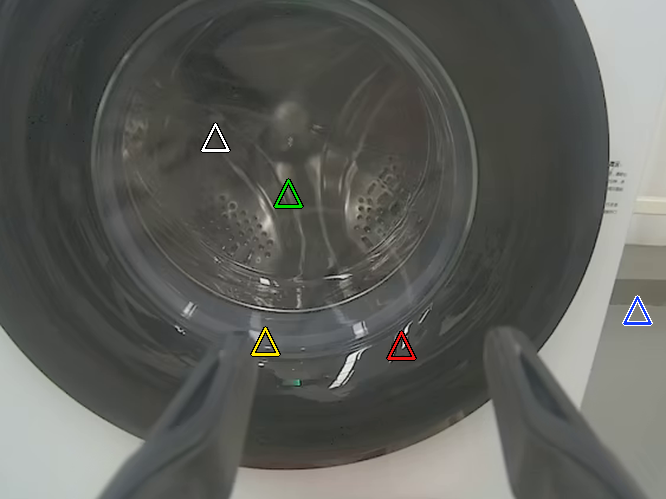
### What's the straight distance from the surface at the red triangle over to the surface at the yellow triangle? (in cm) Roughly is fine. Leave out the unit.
12

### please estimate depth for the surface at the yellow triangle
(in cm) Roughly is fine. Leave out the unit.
53

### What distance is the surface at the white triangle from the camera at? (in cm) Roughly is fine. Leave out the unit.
49

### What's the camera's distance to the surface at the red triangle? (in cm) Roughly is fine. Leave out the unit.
50

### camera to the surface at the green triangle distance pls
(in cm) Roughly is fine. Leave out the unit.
51

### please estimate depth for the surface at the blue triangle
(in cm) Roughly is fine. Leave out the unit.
141

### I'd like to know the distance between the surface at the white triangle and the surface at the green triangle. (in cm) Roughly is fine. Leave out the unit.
8

